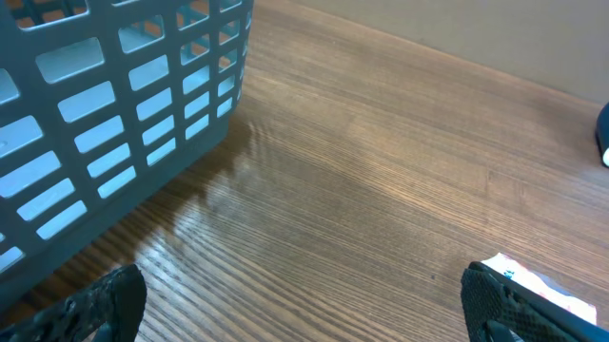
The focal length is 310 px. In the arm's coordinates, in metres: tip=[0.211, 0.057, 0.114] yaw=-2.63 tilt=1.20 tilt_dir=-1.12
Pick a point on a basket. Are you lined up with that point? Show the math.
Basket: pixel (121, 69)
Spot straight below the gripper: below the image
Error right in the image ≈ -0.092 m
Error up in the image ≈ 0.101 m
Image right, in the arm's axes = (cos(yaw), sin(yaw)) = (cos(-2.63), sin(-2.63)) = (-0.872, -0.490)
Image up, in the arm's axes = (-sin(yaw), cos(yaw)) = (0.490, -0.872)
Move = error right × image right + error up × image up = -0.092 × (-0.872, -0.490) + 0.101 × (0.490, -0.872) = (0.130, -0.043) m
Target = tip + move = (0.211, 0.057) + (0.130, -0.043) = (0.341, 0.014) m
Length of the move = √(0.130² + (-0.043)²) = 0.137 m
Lined up (within 0.02 m)? 0.137 ≥ 0.02, so no
